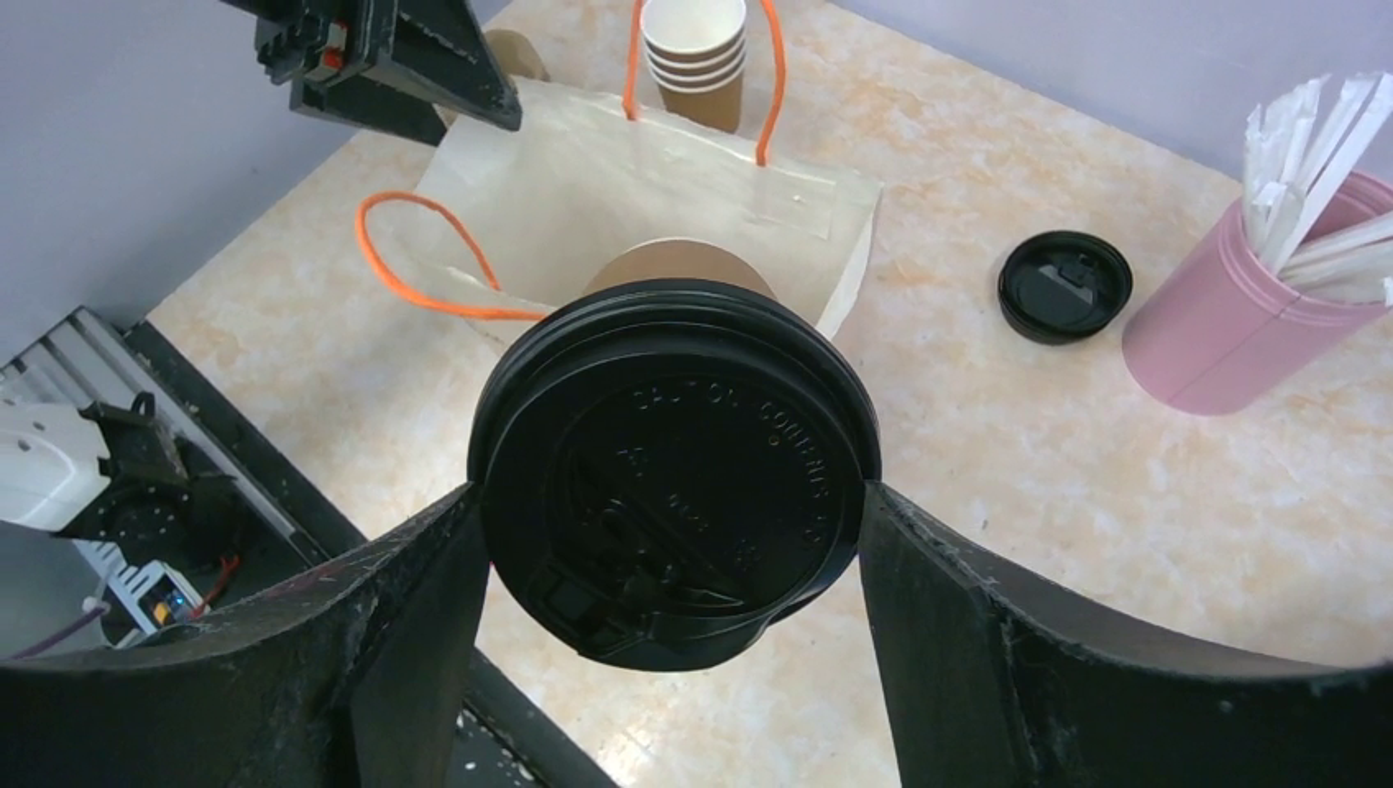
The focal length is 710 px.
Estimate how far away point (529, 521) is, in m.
0.143
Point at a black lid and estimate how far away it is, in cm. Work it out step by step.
Pixel: (671, 468)
Edges: (505, 585), (832, 348)
Apparent size = √((832 − 505)² + (585 − 348)²) = 404 px
Real size ≈ 8.3 cm
Depth = focal length × real size ÷ apparent size = 710 × 8.3 ÷ 404 = 14.6 cm
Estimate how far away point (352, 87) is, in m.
0.365
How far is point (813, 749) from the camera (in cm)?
47.3
